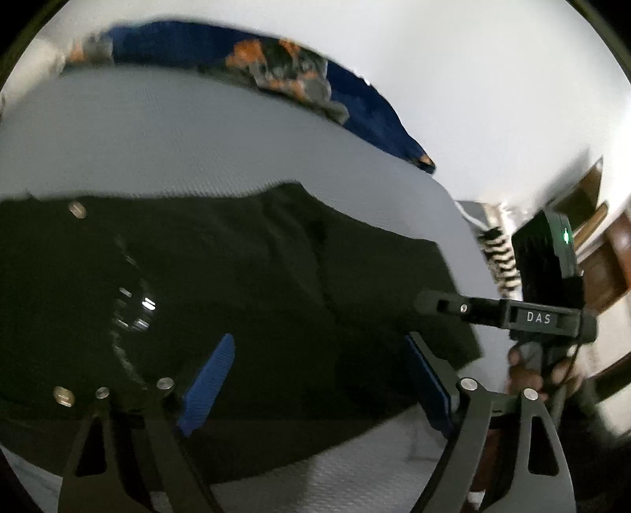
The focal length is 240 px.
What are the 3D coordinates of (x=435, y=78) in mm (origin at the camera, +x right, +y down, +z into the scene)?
(320, -504, 440)

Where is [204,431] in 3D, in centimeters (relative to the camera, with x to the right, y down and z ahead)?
(-6.6, 9.7, 11.0)

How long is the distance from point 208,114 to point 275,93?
8.20 inches

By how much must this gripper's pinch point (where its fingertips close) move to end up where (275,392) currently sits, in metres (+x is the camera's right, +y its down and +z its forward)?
(-0.026, 0.047, 0.014)

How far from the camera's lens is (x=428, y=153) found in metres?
0.68

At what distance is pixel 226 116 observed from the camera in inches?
11.15

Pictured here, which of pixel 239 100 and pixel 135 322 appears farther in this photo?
pixel 239 100

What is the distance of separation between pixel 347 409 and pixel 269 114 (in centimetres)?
42.1

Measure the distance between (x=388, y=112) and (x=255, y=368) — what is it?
0.60m

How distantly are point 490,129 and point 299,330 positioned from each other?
89.5cm

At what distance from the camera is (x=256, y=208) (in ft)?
0.69

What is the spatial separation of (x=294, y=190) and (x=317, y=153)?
0.15 m

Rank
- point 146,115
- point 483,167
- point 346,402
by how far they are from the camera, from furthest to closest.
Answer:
point 483,167, point 146,115, point 346,402

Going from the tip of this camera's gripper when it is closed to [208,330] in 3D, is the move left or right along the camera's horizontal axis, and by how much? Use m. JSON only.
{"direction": "left", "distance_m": 0.069}

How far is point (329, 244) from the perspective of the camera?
243mm

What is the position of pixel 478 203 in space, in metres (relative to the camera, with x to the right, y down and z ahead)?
(0.729, -0.284, 0.879)

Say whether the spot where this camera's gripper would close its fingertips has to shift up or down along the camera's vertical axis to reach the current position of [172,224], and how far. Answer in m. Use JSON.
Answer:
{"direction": "up", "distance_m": 0.067}

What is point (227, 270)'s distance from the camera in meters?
0.17

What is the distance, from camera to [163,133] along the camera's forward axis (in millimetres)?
209

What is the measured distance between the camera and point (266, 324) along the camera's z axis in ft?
0.55

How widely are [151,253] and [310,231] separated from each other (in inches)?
5.76

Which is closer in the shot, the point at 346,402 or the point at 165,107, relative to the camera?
the point at 346,402

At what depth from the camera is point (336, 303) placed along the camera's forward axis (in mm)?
213

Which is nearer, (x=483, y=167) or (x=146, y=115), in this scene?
(x=146, y=115)

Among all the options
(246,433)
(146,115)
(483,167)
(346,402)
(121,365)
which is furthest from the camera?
(483,167)

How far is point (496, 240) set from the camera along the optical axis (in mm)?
770

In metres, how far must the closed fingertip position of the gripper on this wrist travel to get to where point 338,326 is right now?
0.07
